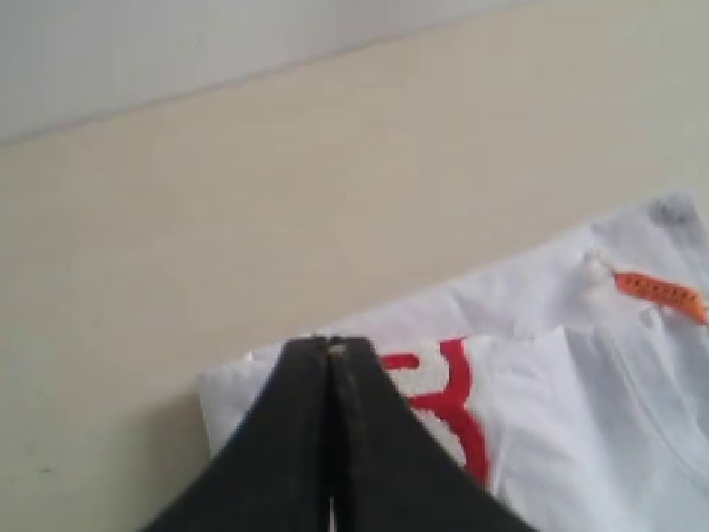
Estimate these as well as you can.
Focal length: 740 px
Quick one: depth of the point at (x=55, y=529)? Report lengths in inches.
About 13.9 inches

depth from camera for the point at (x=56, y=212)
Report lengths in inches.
About 17.9 inches

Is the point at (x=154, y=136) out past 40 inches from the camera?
No

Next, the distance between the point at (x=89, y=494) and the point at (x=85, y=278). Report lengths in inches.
About 4.9 inches

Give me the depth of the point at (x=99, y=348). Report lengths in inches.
About 15.9 inches

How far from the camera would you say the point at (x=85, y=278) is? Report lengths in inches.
About 16.9 inches

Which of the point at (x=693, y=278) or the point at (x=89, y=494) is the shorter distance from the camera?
The point at (x=89, y=494)

